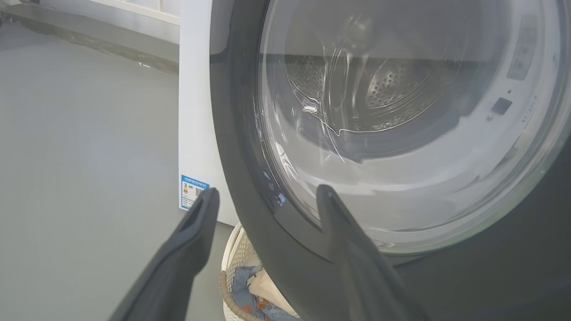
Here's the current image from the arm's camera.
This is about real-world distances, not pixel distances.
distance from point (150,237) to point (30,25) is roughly 130.2 cm
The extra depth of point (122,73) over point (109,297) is 59.4 cm.
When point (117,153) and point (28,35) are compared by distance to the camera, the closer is point (117,153).
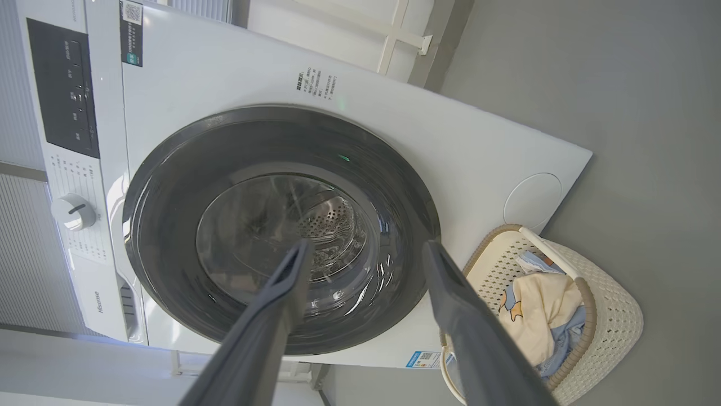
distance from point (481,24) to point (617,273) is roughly 84.8 cm
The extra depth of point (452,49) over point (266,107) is 68.0 cm.
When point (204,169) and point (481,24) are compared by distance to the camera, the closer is point (204,169).
